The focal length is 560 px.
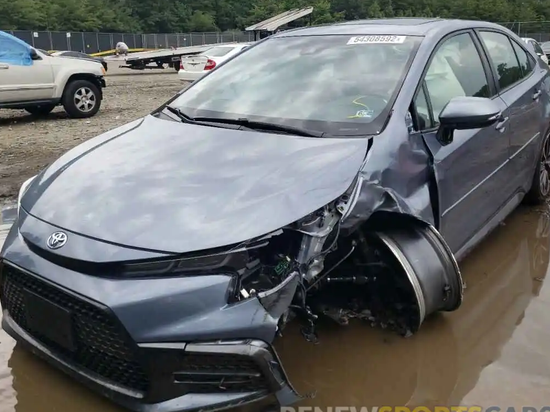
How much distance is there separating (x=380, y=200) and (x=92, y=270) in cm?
126

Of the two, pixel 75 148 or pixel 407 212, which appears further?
pixel 75 148

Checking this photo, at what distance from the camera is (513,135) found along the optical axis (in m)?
3.85

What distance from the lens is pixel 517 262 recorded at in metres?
3.83

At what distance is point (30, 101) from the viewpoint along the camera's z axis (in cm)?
992

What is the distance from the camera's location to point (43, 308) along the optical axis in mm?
2247

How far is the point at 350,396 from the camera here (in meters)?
2.51

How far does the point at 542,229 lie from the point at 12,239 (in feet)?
12.4

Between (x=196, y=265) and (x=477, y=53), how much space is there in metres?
2.69

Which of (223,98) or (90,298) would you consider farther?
(223,98)

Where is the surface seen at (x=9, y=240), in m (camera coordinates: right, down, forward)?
(-1.14, 0.15, 2.45)

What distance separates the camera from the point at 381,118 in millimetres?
2835

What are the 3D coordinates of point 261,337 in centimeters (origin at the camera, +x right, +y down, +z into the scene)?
(-5, 48, 206)

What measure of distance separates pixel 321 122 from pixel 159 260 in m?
1.26

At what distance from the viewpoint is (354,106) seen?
2981 millimetres

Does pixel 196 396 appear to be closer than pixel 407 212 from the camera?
Yes

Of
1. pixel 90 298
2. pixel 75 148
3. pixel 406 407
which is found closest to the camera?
pixel 90 298

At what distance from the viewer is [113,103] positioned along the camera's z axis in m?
13.0

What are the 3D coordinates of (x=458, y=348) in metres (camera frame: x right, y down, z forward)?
(0.93, 0.72, 2.85)

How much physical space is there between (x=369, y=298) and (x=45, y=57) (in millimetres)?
9009

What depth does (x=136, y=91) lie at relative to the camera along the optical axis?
1598 centimetres

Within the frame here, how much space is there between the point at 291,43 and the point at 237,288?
7.14 ft

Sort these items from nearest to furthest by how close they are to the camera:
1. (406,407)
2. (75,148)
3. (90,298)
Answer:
1. (90,298)
2. (406,407)
3. (75,148)
